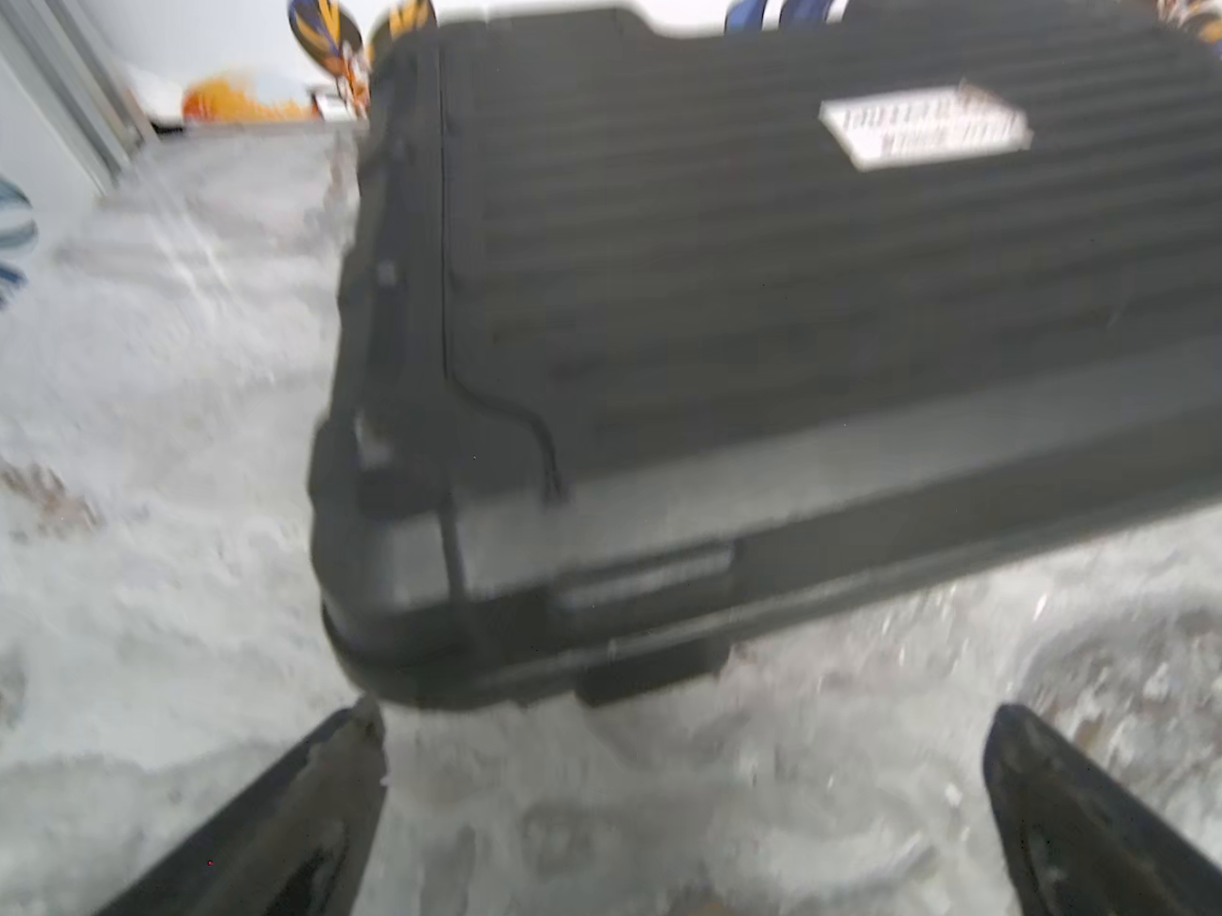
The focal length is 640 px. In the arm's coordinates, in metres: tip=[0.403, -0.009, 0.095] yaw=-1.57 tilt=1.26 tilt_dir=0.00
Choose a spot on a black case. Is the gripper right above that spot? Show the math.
Black case: at (726, 386)
Where the gripper would land: (682, 866)
Error right in the picture ~ 0.009 m
Error up in the picture ~ 0.072 m
Picture right, in the arm's axes = (cos(yaw), sin(yaw)) = (cos(-1.57), sin(-1.57)) = (0.001, -1.000)
Picture up, in the arm's axes = (-sin(yaw), cos(yaw)) = (1.000, 0.001)
Move = error right * picture right + error up * picture up = 0.009 * (0.001, -1.000) + 0.072 * (1.000, 0.001) = (0.072, -0.009) m
Goal = tip + move = (0.403, -0.009) + (0.072, -0.009) = (0.475, -0.018) m
Distance to move = sqrt(0.072**2 + (-0.009)**2) = 0.073 m
Lined up (within 0.02 m)? 0.073 >= 0.02, so no
